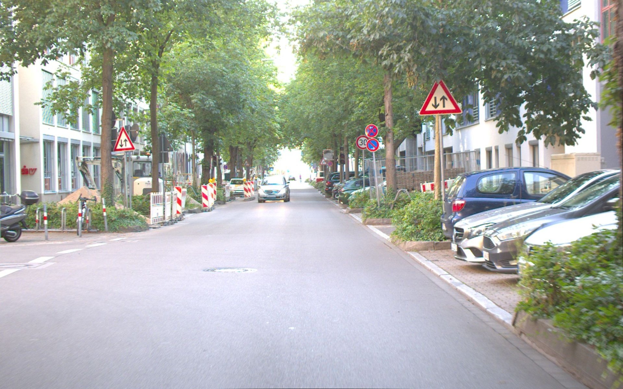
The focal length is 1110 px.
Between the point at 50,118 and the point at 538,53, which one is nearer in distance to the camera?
the point at 538,53

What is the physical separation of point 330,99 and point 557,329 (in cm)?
4511

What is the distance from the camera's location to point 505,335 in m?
10.6

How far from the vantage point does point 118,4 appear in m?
28.6

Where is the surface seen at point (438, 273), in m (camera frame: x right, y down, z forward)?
(1.99, 1.27, 17.12)

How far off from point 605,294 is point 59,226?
992 inches

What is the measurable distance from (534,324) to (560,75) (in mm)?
12252

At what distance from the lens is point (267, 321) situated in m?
11.2

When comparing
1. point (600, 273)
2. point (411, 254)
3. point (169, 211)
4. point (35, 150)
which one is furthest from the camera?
point (35, 150)

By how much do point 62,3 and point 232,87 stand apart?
25.7 meters

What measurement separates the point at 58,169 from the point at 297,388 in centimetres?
4636

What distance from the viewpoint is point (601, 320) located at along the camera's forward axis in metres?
8.53

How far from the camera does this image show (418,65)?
21.5 m

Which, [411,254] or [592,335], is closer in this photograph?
[592,335]

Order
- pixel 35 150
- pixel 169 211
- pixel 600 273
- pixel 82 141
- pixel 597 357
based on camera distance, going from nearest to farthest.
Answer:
pixel 597 357, pixel 600 273, pixel 169 211, pixel 35 150, pixel 82 141

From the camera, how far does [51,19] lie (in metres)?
28.2

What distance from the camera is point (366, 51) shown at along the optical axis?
22819 millimetres

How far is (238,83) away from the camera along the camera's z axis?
57.0 metres

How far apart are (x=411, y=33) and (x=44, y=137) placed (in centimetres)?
3078

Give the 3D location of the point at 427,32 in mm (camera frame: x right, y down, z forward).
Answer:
(2186, -2916, 20594)

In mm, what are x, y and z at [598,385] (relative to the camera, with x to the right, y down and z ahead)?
(2038, 1365, 7833)

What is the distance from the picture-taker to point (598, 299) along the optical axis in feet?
28.8

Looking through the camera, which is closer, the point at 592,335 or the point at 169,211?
the point at 592,335
